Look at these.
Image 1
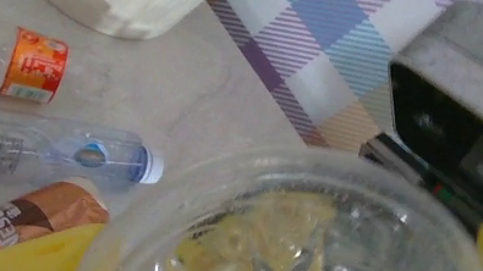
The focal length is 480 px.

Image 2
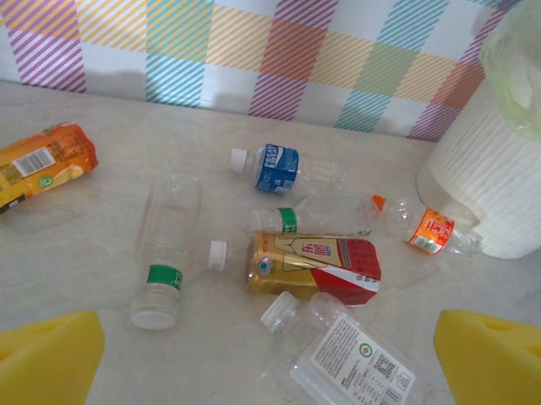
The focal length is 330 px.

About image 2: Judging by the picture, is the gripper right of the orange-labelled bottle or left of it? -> Left
